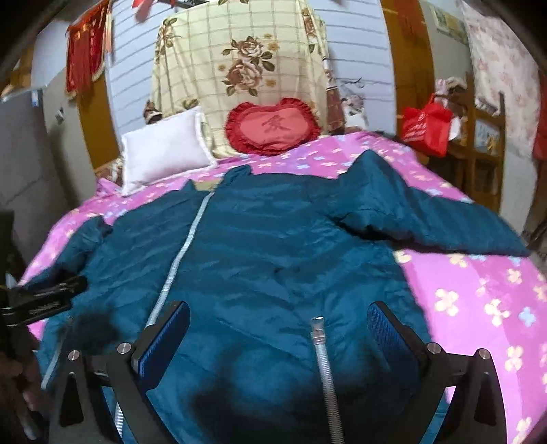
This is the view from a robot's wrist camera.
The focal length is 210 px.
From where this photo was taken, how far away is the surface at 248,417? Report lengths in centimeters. About 11.1 centimeters
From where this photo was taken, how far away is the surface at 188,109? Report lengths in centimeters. About 83.1 centimeters
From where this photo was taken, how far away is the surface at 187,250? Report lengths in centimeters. About 29.7 centimeters
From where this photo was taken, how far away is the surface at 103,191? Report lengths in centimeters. About 76.3 centimeters
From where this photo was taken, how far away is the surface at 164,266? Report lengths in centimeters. About 27.0 centimeters
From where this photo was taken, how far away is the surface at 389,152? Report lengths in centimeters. About 58.0 centimeters
